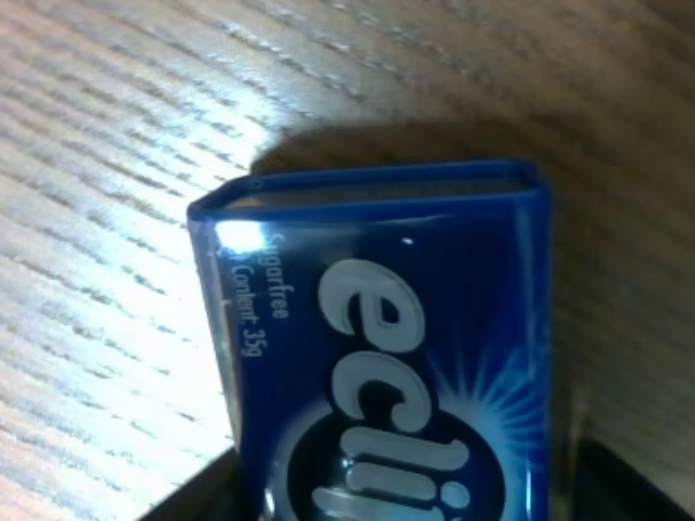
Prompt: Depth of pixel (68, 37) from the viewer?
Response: Approximately 8.0 centimetres

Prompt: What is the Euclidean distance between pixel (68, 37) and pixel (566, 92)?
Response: Approximately 6.4 centimetres

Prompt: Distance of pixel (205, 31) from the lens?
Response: Approximately 7.7 centimetres

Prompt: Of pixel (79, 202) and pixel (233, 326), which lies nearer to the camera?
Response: Pixel (233, 326)

